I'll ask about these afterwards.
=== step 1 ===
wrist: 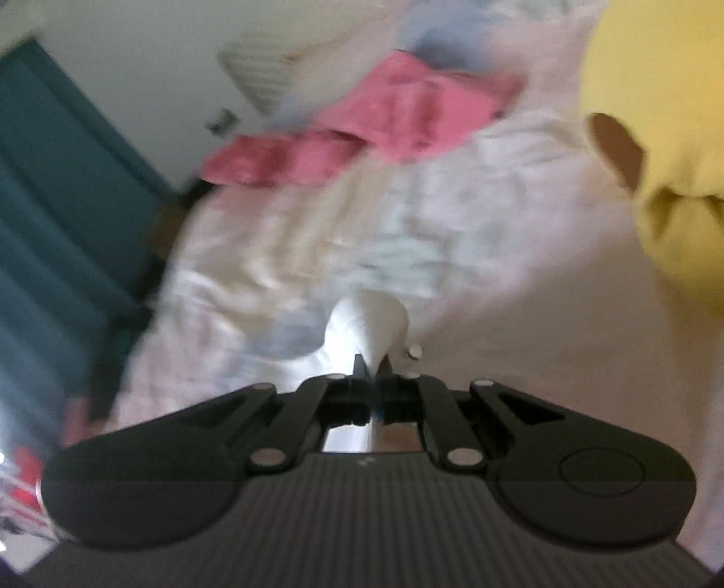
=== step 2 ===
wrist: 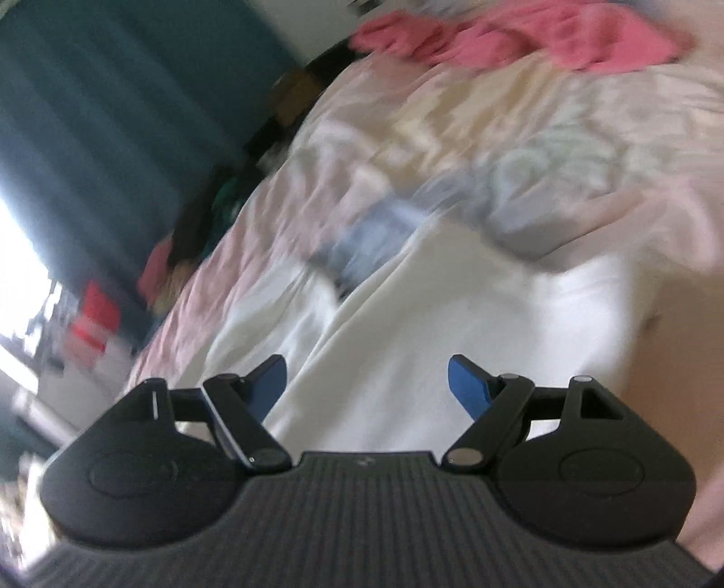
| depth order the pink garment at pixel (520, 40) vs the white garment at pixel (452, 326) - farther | the pink garment |
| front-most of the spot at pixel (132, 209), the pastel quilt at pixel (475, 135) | the pastel quilt at pixel (475, 135) |
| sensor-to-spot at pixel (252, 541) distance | 4 centimetres |
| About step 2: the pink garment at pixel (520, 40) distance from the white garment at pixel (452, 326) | 54 centimetres |
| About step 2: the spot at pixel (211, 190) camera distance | 129 centimetres |
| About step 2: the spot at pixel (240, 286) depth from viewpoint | 52 centimetres |
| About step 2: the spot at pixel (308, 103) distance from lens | 138 centimetres |
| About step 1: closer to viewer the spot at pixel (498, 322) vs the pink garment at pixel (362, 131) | the spot at pixel (498, 322) |
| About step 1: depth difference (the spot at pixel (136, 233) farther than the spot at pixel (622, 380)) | 135 centimetres |
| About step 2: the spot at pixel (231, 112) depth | 149 centimetres |
